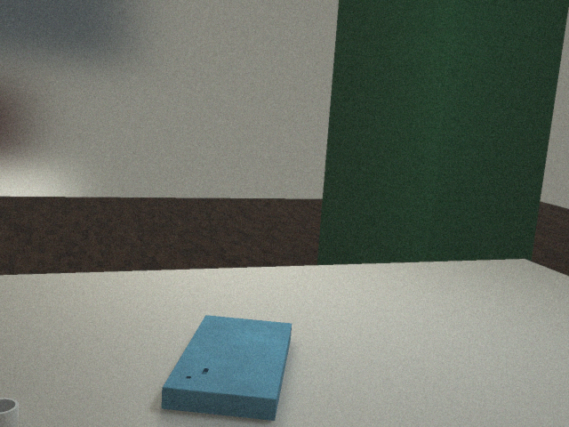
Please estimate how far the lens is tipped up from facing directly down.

roughly 79 degrees

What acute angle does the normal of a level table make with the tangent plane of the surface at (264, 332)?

roughly 90 degrees

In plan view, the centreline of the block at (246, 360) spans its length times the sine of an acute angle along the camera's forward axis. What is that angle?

roughly 85 degrees

